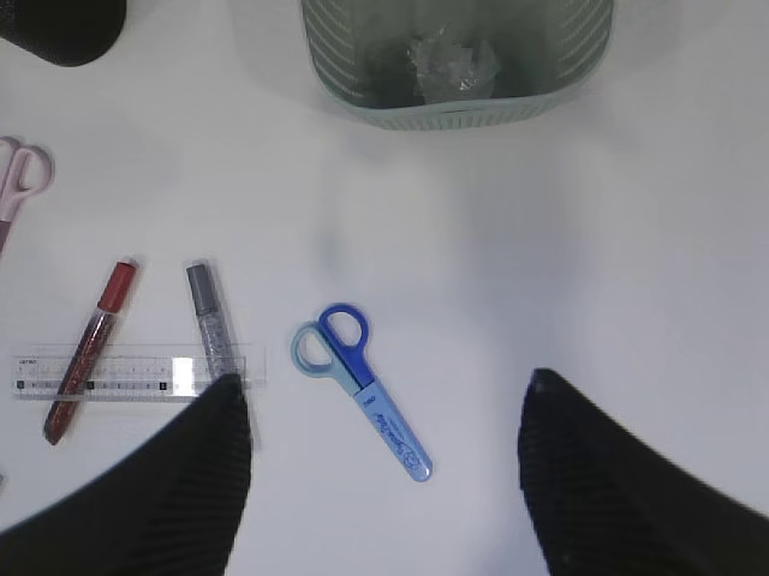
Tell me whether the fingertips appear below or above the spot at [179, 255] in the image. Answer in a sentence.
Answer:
The fingertips appear below the spot at [179, 255] in the image.
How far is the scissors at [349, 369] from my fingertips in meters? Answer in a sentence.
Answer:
Distance is 0.261 m.
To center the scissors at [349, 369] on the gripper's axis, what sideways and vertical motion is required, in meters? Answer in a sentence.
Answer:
The in-plane displacement from the gripper axis to the scissors at [349, 369] amounts to 0.017 m to the left and 0.144 m down.
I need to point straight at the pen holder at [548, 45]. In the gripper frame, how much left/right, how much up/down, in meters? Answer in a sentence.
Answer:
You'd move 0.109 m to the right and 0.046 m up.
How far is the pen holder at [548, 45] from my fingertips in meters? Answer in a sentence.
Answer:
Distance is 0.309 m.
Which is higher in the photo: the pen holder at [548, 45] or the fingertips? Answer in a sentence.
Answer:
In the photo, the pen holder at [548, 45] appears higher than the fingertips.
